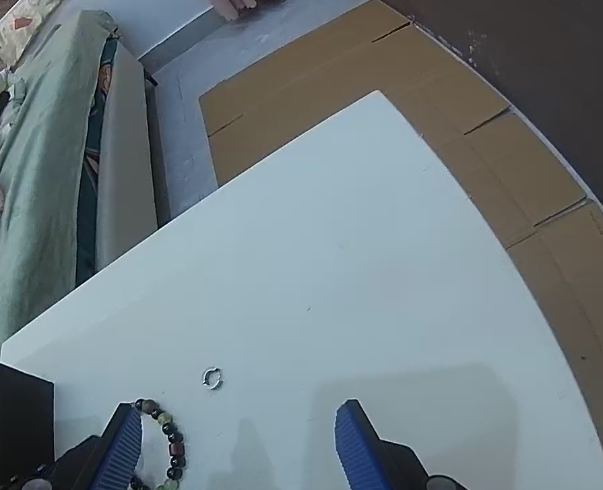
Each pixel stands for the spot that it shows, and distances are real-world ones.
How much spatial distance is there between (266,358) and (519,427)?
0.14 m

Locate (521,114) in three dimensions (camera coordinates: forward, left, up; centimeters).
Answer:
(74.6, -46.3, 28.0)

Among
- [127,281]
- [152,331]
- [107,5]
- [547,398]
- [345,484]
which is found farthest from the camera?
[107,5]

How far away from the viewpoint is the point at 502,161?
2.363 ft

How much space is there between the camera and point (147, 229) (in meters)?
0.84

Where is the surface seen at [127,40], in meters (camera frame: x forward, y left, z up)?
(1.466, 0.675, 0.880)

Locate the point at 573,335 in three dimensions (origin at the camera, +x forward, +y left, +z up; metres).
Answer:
(0.526, -0.423, -0.118)

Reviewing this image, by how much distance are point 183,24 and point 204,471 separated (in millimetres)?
1733

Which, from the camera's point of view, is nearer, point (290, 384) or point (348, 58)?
point (290, 384)

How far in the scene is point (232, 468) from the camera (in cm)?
19.6

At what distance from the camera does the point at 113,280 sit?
1.039 feet

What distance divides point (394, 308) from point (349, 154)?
0.361 feet

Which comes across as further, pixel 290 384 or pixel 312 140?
pixel 312 140

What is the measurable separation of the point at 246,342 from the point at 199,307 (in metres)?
0.05

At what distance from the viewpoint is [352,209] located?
243 mm

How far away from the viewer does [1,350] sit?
1.221ft

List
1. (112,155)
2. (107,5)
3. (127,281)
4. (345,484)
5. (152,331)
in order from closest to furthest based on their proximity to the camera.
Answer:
(345,484) < (152,331) < (127,281) < (112,155) < (107,5)

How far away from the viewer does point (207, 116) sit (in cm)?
122.8

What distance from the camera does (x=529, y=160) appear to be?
27.36 inches

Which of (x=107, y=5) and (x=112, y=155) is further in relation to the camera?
(x=107, y=5)

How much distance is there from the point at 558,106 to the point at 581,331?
37.5 centimetres

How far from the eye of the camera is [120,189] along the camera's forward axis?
81.6 cm
